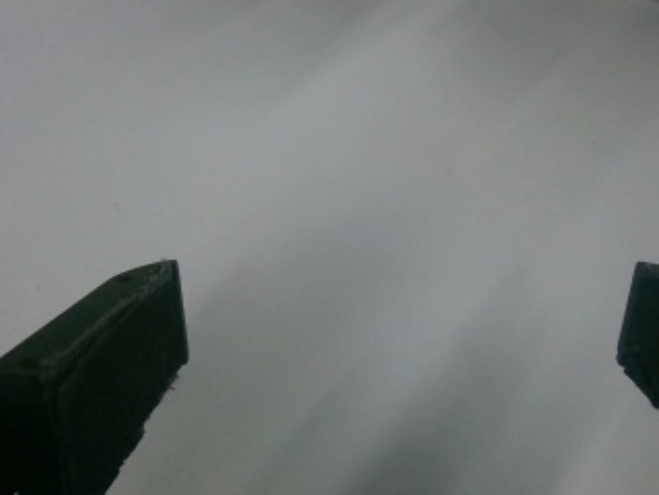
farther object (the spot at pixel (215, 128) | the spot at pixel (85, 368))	spot at pixel (215, 128)
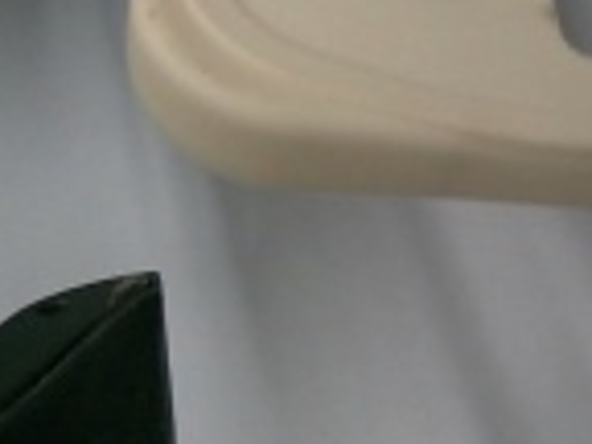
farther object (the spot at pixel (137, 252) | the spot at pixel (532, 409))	spot at pixel (137, 252)
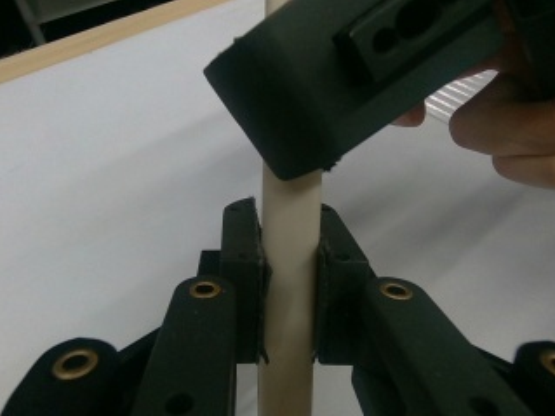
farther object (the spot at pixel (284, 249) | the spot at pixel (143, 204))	spot at pixel (143, 204)
